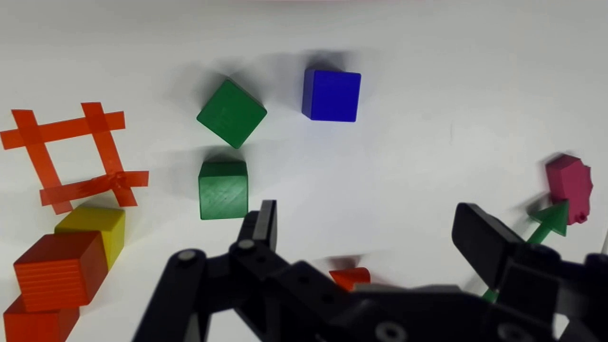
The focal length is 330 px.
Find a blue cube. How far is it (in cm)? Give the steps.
Location: (334, 95)
Edge pixels: (329, 120), (333, 71)
Apparent span = √((333 − 329)² + (120 − 71)²) = 49 px
Actual span ≈ 4.9 cm
Distance = focal length × actual span / apparent span = 330 × 4.9 / 49 = 33.0 cm
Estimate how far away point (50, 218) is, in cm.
35.7
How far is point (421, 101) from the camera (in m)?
0.404
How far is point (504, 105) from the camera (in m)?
0.429
